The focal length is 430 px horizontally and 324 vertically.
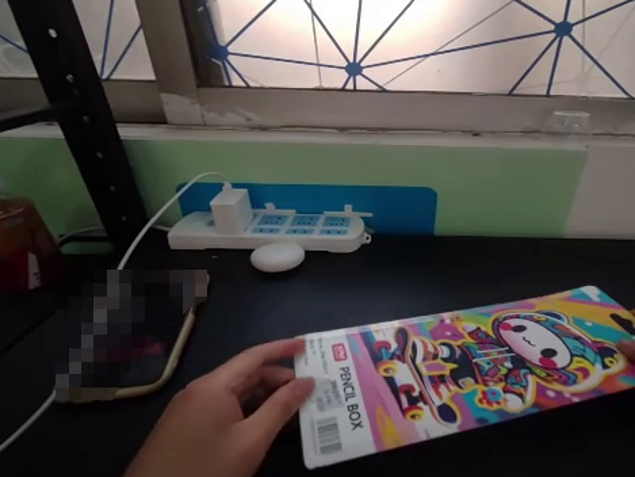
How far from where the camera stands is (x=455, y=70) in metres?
0.488

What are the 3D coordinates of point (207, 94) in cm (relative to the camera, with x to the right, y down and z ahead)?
(-14.5, -25.6, 57.3)

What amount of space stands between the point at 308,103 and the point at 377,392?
0.447m

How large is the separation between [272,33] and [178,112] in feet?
0.611

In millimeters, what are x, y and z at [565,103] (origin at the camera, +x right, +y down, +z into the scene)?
(330, -235, 490)

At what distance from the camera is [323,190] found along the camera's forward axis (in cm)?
57.4

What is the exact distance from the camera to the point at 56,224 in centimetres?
66.7

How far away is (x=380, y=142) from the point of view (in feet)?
1.642

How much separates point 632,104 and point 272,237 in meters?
0.523

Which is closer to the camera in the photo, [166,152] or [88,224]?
[166,152]

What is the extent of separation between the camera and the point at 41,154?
641 mm

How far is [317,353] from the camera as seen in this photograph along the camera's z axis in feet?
1.178

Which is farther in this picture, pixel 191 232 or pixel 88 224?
pixel 88 224

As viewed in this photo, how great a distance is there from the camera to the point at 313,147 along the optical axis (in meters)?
0.515

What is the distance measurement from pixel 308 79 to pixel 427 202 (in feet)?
0.882

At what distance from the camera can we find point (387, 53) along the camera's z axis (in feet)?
1.595

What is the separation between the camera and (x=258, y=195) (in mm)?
600

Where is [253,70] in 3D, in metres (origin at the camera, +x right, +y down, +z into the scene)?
(-0.083, -0.289, 0.535)

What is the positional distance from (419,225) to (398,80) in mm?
262

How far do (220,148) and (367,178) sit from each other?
18.8 cm
